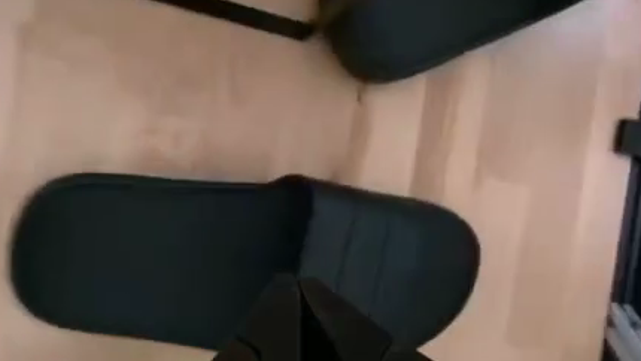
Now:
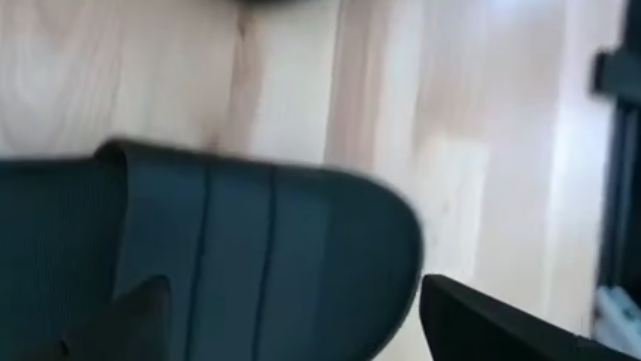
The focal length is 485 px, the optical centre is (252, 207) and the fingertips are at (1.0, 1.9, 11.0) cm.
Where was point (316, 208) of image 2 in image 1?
[414, 225]
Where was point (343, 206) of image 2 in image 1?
[427, 225]
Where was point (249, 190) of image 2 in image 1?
[374, 211]
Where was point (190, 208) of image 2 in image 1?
[340, 220]
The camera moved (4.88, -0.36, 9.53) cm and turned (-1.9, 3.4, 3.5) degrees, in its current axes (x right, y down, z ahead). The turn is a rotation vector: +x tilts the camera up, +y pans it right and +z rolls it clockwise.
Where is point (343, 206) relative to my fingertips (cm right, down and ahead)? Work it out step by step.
Match in image 1: (427, 225)
Lens distortion: small
With the camera's turn undone = (427, 225) rotated by (1.9, -3.4, -3.5) degrees = (395, 199)
Disparity in x = 395 - 343 = 52 px
Pixels from centre = 395 - 252 = 143 px
Depth = (focal length * move right - pixels from centre * move ahead) / disparity = (485 * 4.88 - 143 * 9.53) / 52 = (2366.8 - 1362.79) / 52 = 1004.01 / 52 = 19.3 cm
Right of the camera = (x - centre x) * depth / focal length = (343 - 252) * 19.3 / 485 = 3.6 cm
Down from the camera = (y - centre y) * depth / focal length = (206 - 207) * 19.3 / 485 = 0.0 cm
Offset = (right, down, depth) - fingertips = (3.6, 0.0, 19.3) - (1.0, 1.9, 11.0) = (2.6, -1.9, 8.3) cm
Between the fingers? no
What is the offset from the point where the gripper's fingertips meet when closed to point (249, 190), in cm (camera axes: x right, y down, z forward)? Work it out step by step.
Match in image 1: (374, 211)
Lens distortion: small
With the camera's turn undone = (374, 211) rotated by (1.9, -3.4, -3.5) degrees = (343, 188)
Disparity in x = 343 - 249 = 94 px
Pixels from centre = 343 - 252 = 91 px
Depth = (focal length * move right - pixels from centre * move ahead) / disparity = (485 * 4.88 - 91 * 9.53) / 94 = (2366.8 - 867.23) / 94 = 1499.57 / 94 = 16.0 cm
Right of the camera = (x - centre x) * depth / focal length = (249 - 252) * 16.0 / 485 = -0.1 cm
Down from the camera = (y - centre y) * depth / focal length = (190 - 207) * 16.0 / 485 = -0.6 cm
Offset = (right, down, depth) - fingertips = (-0.1, -0.6, 16.0) - (1.0, 1.9, 11.0) = (-1.1, -2.5, 5.0) cm
Between the fingers? no
